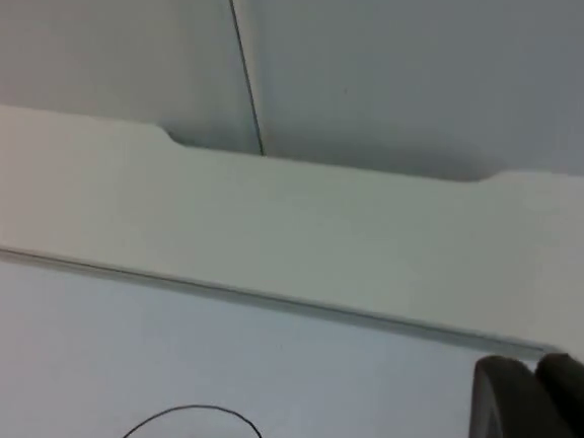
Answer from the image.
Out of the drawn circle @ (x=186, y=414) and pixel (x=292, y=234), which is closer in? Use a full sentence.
Comparing how far the drawn circle @ (x=186, y=414) and pixel (x=292, y=234) are from the camera, the nearer is the drawn circle @ (x=186, y=414).
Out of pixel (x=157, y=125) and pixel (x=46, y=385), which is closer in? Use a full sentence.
Comparing how far pixel (x=157, y=125) and pixel (x=46, y=385) are from the camera, the nearer is pixel (x=46, y=385).
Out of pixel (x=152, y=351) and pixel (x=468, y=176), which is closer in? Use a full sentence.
Comparing how far pixel (x=152, y=351) and pixel (x=468, y=176) are from the camera, the nearer is pixel (x=152, y=351).
